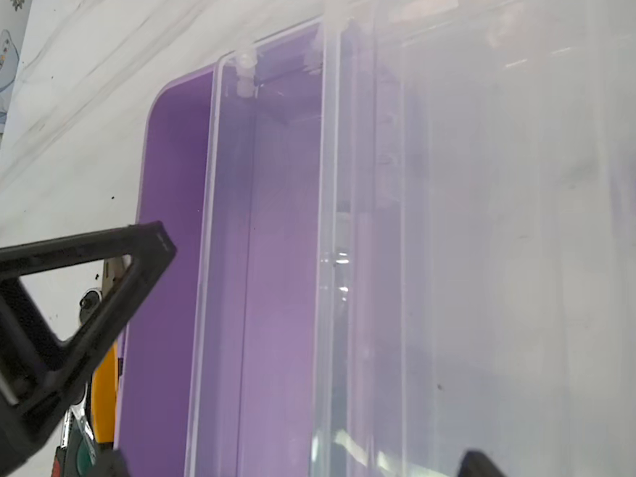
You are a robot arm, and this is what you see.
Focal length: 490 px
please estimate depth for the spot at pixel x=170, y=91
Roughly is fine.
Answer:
It's 28 centimetres away.
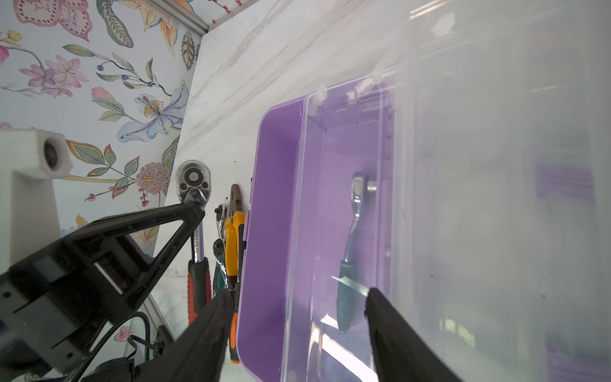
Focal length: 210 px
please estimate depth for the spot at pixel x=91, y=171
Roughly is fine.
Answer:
It's 55 centimetres away.
